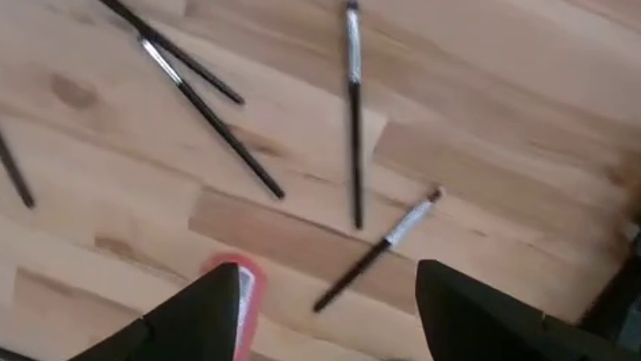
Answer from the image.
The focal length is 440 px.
which one closer to camera, the point at (472, 233) or the point at (544, 25)?
Answer:
The point at (544, 25).
which one closer to camera, the point at (398, 292) or the point at (30, 11)?
Answer:
The point at (30, 11).
I want to know how far the point at (283, 139) is from the point at (398, 292).
Answer:
5.8 inches.
